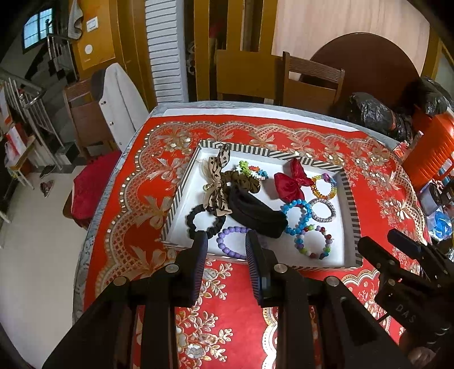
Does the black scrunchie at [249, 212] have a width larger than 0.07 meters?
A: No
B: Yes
A: No
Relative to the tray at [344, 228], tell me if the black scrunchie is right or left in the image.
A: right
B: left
B: left
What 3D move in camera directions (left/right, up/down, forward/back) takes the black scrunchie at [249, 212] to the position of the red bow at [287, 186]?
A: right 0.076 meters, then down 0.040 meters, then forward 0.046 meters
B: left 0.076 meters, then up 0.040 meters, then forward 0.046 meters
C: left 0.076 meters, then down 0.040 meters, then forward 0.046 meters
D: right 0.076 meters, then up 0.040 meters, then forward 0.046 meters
D: right 0.076 meters, then up 0.040 meters, then forward 0.046 meters
